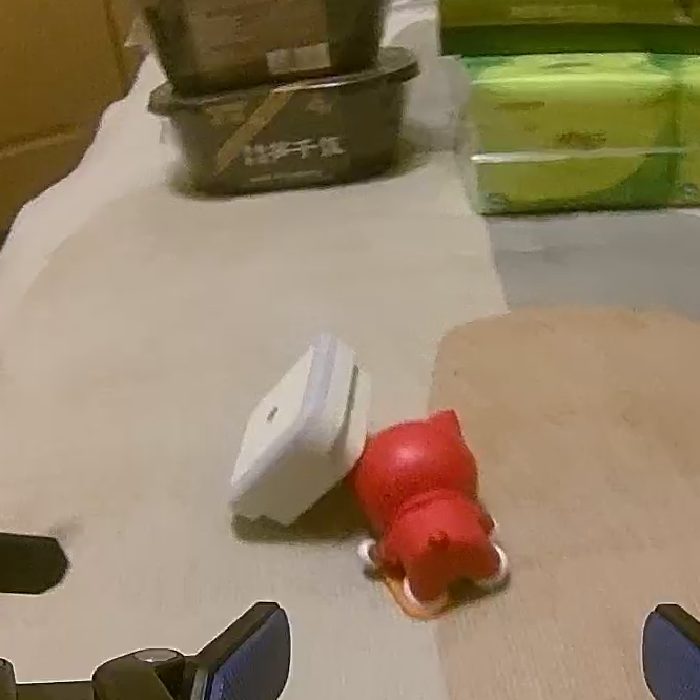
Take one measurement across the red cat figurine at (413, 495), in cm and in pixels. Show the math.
True size ≈ 6.5 cm
Edge pixels: (391, 426), (447, 600)
Size in pixels = √((447 - 391)² + (600 - 426)²) = 183 px
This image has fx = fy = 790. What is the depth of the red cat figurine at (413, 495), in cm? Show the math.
Depth = focal length × true size / size in pixels = 790 × 6.5 / 183 = 28.1 cm
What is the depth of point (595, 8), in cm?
46.5
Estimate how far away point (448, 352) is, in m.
0.387
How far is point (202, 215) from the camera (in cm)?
53.3
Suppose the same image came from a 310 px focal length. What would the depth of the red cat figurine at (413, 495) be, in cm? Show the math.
Depth = focal length × true size / size in pixels = 310 × 6.5 / 183 = 11.0 cm
